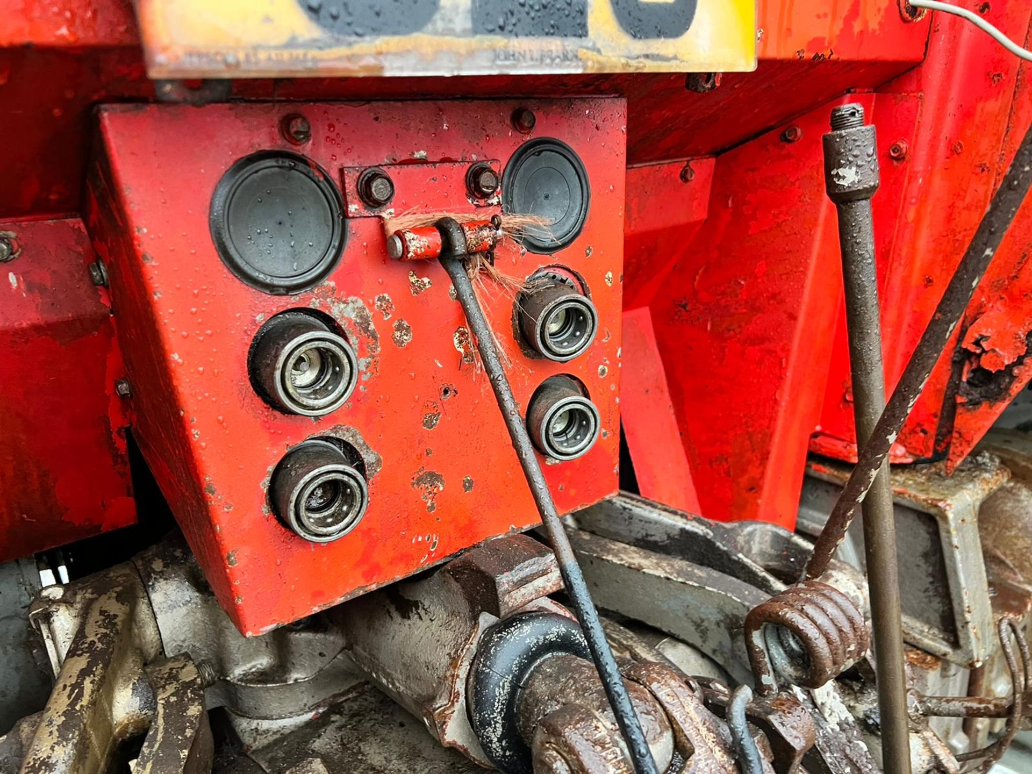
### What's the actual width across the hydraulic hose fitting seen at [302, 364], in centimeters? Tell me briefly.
Somewhere near 4.8cm.

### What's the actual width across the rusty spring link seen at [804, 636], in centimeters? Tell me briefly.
Somewhere near 5.5cm.

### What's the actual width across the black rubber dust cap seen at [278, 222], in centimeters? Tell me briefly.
Somewhere near 6.9cm.

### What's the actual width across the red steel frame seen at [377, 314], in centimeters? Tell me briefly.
Somewhere near 28.3cm.

